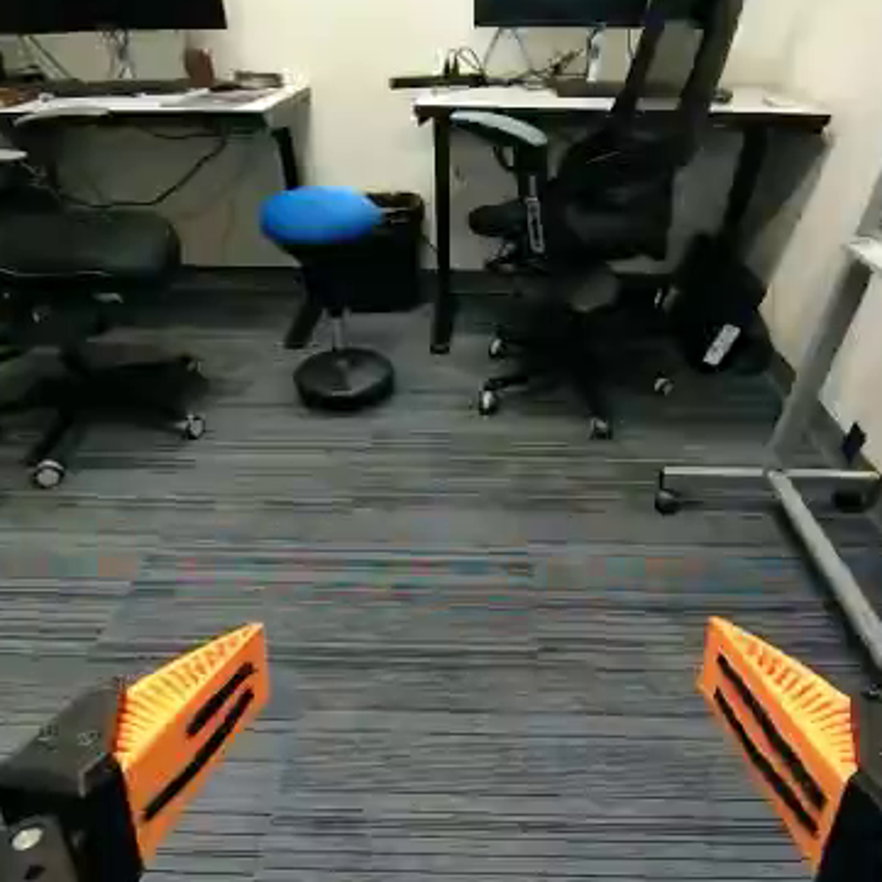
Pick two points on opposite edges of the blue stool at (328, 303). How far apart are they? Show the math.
Actual size ≈ 60.6 cm
Endpoints: (321, 190), (335, 409)
Size in pixels = √((335 − 321)² + (409 − 190)²) = 219 px
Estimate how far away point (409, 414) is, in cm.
184.2
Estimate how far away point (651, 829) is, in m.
0.913
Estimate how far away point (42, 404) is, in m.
1.742
